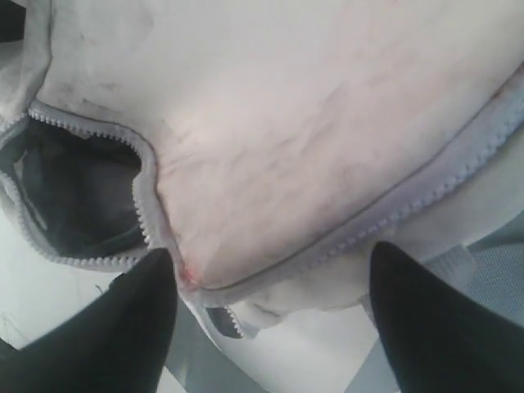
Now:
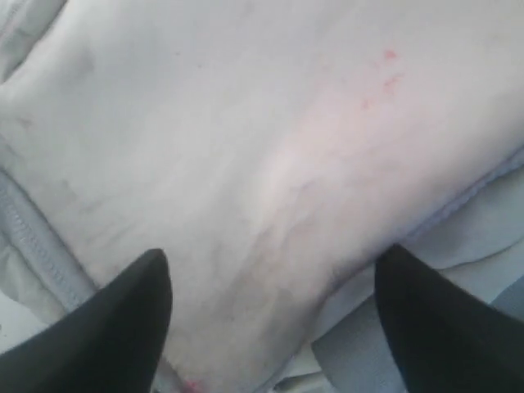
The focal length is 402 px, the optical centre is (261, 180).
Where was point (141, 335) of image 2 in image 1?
on the gripper
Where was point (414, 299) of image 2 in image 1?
on the gripper
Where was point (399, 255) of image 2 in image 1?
on the gripper
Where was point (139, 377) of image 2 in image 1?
on the gripper
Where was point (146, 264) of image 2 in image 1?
on the gripper
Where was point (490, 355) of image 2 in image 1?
on the gripper
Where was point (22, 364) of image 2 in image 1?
on the gripper
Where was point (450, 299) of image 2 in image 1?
on the gripper
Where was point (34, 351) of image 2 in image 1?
on the gripper
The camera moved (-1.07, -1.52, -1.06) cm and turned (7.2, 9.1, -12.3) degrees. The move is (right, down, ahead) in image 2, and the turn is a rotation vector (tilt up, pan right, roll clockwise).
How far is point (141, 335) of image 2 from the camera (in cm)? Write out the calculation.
Same point in image 1: it moves with the camera, so can't triangulate
Depth ≈ 9.8 cm
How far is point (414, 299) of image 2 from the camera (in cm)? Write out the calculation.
Same point in image 1: it moves with the camera, so can't triangulate
Depth ≈ 9.2 cm
